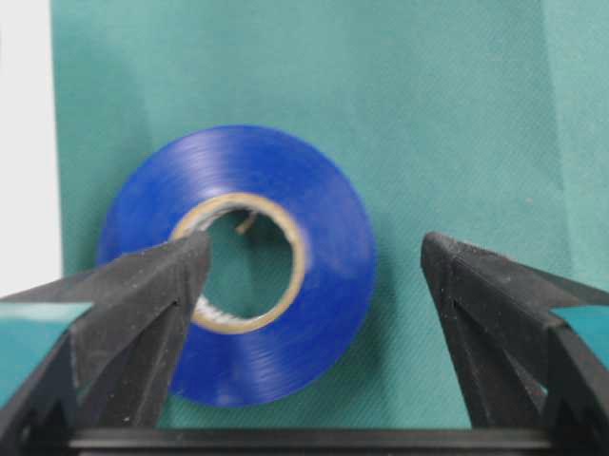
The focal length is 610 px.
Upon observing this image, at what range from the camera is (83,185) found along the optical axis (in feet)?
0.596

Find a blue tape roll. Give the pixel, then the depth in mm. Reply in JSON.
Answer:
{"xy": [284, 323], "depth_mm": 158}

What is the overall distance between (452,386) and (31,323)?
118mm

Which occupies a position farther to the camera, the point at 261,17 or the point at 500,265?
the point at 261,17

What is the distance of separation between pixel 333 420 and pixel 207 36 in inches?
4.73

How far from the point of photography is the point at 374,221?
177mm

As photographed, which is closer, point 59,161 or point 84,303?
point 84,303

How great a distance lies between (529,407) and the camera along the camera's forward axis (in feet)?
0.409

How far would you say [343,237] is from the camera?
0.525 feet

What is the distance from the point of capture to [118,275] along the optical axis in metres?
0.122

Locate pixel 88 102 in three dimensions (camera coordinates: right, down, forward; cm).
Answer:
(-6.3, -3.7, 18.5)

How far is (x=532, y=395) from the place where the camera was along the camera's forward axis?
0.415 feet

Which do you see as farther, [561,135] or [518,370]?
[561,135]

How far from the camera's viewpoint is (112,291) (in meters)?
0.113

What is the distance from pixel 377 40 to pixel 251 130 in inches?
2.02

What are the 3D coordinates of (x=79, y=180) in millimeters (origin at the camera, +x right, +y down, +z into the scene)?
(-65, -13, 182)

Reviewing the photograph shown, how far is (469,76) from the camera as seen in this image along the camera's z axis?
18.0 cm

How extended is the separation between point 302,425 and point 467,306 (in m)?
0.067
